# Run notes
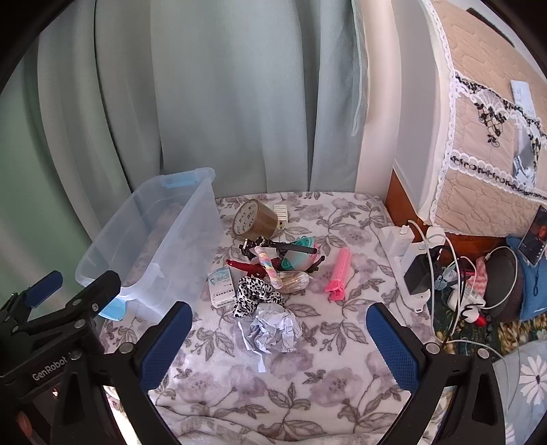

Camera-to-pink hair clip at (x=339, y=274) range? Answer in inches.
13.7 inches

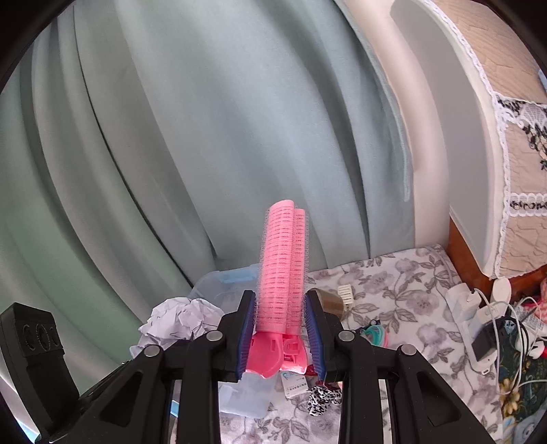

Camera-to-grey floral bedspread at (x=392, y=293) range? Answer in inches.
15.6 inches

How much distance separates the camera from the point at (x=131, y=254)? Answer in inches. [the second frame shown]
15.5 inches

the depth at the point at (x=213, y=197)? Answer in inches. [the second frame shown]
16.3 inches

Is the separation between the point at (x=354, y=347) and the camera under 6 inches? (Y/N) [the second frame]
Y

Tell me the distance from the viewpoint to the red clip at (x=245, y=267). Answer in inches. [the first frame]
12.4 inches

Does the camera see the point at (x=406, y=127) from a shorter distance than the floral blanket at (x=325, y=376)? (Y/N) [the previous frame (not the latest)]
N

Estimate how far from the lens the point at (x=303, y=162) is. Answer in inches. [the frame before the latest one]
18.5 inches

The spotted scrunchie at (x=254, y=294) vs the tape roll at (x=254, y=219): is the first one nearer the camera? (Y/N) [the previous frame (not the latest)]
Y

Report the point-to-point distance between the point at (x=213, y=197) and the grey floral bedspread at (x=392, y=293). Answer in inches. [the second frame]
17.0 inches

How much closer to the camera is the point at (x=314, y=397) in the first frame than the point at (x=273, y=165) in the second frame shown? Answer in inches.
5.5 inches

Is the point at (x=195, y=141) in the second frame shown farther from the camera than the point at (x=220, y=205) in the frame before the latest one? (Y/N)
N

